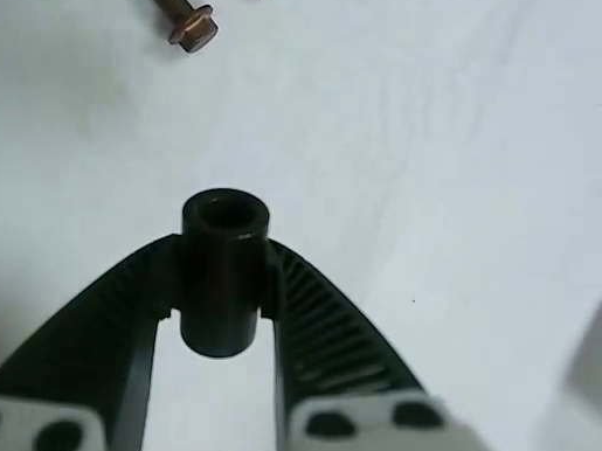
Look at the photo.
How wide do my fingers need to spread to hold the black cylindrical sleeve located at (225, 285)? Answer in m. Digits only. 0.021
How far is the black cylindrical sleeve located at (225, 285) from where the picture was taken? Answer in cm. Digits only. 12.3
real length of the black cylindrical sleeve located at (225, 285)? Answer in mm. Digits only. 43
